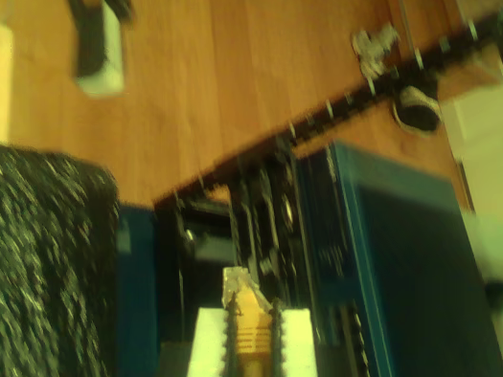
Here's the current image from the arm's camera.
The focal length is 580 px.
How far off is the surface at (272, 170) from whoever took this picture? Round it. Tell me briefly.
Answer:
0.5 m, roughly.
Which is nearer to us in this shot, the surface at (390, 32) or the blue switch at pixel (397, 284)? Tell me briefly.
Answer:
Looks like the blue switch at pixel (397, 284).
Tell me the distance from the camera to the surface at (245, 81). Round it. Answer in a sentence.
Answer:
That's 2.2 m.
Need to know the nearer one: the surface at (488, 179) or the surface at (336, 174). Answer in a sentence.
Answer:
It looks like the surface at (336, 174) is nearer.
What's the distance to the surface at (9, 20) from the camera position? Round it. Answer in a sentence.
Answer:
The depth is 1.6 m.
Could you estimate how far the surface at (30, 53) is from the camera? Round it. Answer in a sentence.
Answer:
The surface at (30, 53) sits about 1.6 m away.
